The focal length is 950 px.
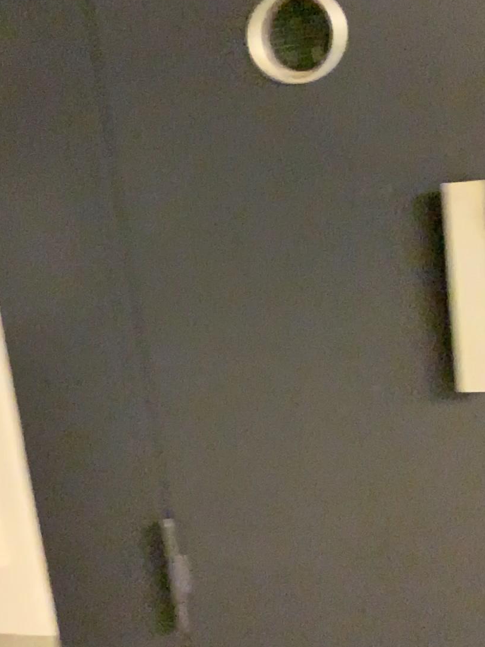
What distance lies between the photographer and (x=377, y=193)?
6.51ft

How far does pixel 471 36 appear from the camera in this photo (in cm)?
184

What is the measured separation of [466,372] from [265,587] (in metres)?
0.76

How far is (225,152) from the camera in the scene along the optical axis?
6.70 ft

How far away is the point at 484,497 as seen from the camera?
213 cm

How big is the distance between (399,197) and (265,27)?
0.45m

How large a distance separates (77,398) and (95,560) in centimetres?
43

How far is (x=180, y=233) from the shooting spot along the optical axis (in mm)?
2123

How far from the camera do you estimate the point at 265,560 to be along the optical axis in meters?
2.32

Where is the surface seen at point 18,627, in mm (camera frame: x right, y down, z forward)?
(-589, 800, 2575)

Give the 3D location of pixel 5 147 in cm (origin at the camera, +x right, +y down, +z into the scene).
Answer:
(-54, -40, 217)

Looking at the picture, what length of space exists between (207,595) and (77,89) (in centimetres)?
126

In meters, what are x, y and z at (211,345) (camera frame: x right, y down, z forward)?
(-0.07, 0.05, 2.18)

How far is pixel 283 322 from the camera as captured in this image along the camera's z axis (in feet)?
6.97

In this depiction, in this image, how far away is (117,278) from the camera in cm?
219

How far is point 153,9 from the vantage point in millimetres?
1986
